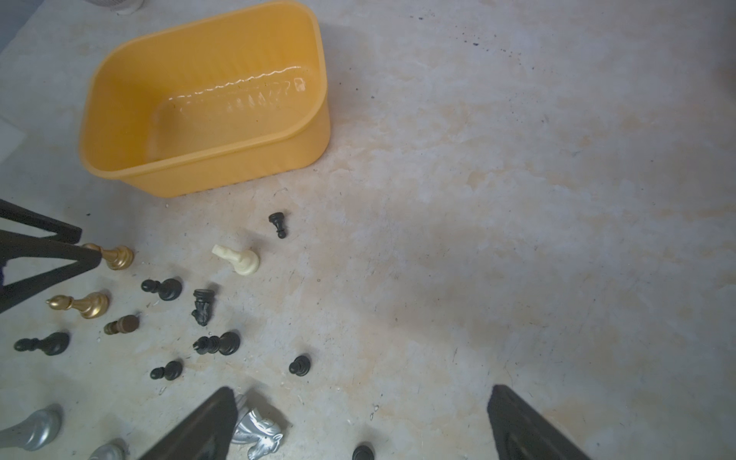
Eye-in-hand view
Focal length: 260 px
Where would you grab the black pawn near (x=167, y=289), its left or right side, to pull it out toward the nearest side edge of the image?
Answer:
left
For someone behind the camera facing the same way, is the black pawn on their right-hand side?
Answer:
no
